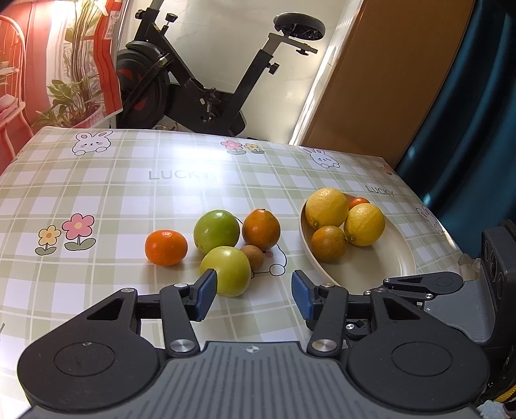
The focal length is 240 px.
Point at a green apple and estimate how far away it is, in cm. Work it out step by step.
Location: (216, 231)
Edge pixels: (193, 238), (238, 223)
Size in pixels = sqrt((238 - 193)^2 + (238 - 223)^2) = 47 px
True size: about 4.7 cm
Depth = focal length * true size / size in pixels = 240 * 4.7 / 47 = 24.0 cm
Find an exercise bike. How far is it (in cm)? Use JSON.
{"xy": [193, 84], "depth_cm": 74.3}
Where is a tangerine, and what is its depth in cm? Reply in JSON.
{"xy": [166, 247], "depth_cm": 20.8}
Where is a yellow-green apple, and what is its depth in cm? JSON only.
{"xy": [229, 270], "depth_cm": 19.7}
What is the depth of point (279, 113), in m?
1.209
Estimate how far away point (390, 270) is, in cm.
29.9
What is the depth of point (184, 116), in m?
1.055
